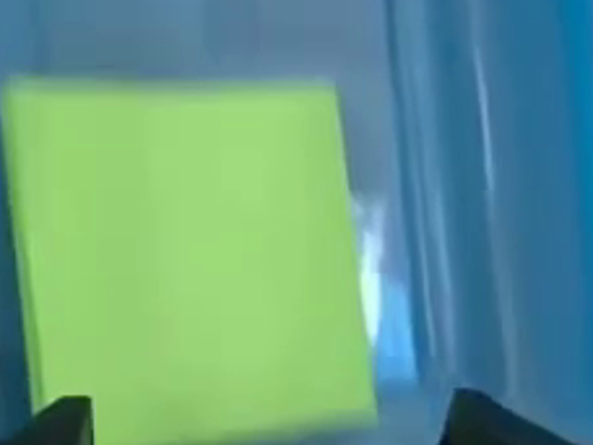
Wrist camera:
- How far off is the spot at pixel (269, 162) from whoever took this picture?
(A) 28 cm
(B) 19 cm
(C) 41 cm
- (B) 19 cm
- Tell me how far it is between the spot at pixel (276, 115) and the spot at pixel (550, 149).
(A) 11 cm
(B) 7 cm
- (B) 7 cm
- Give me the depth of the spot at pixel (407, 110).
(A) 21 cm
(B) 12 cm
- (A) 21 cm
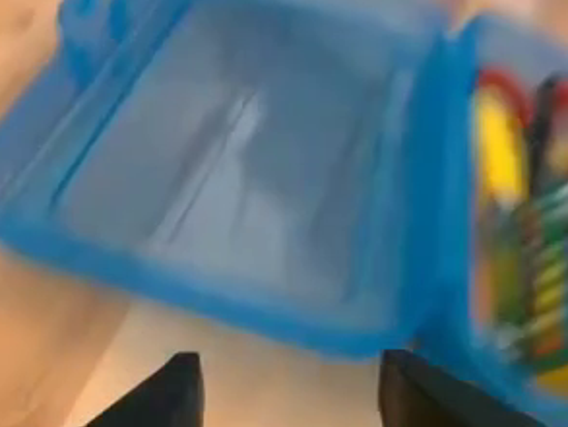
- How far off is the spot at pixel (2, 169) from whoever took this picture?
(A) 20 cm
(B) 42 cm
- (A) 20 cm
- Tell me how far it is between the spot at pixel (99, 175) and the spot at pixel (51, 282).
(A) 20 cm
(B) 13 cm
(C) 5 cm
(D) 8 cm
- (C) 5 cm
- Give me the depth of the spot at pixel (51, 282).
(A) 9 cm
(B) 2 cm
(C) 19 cm
(D) 5 cm
- (C) 19 cm
